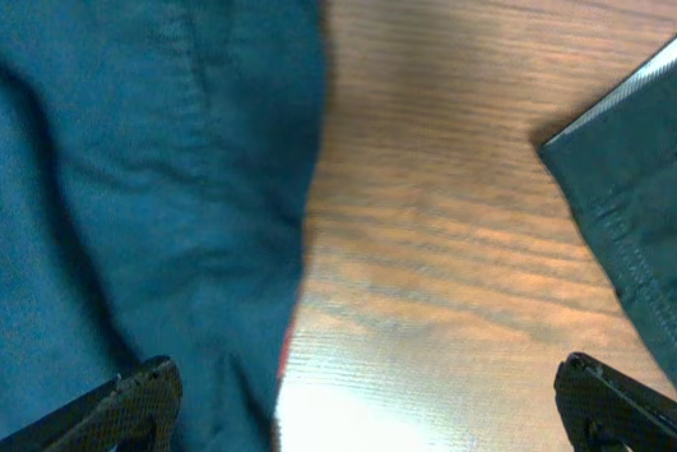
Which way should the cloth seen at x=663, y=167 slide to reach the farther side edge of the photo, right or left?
Left.
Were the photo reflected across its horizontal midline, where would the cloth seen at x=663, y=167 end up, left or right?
Right.
